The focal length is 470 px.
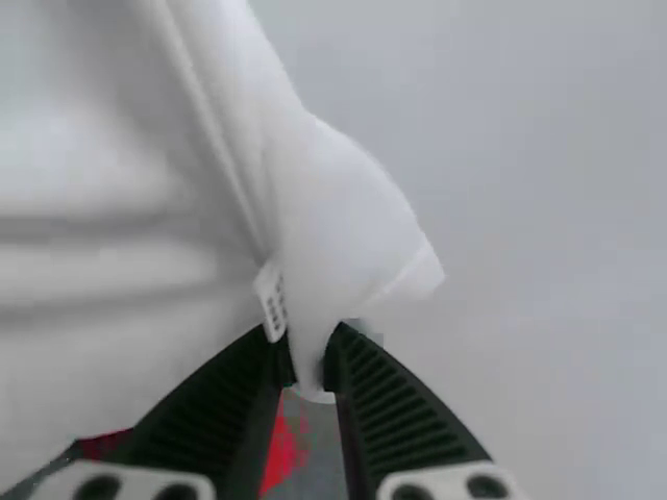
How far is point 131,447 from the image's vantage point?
81 millimetres

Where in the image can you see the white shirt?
(157,208)

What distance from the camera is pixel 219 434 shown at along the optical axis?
0.087 metres

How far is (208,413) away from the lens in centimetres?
9.1

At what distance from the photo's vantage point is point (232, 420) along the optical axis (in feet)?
0.298

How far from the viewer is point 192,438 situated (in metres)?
0.085
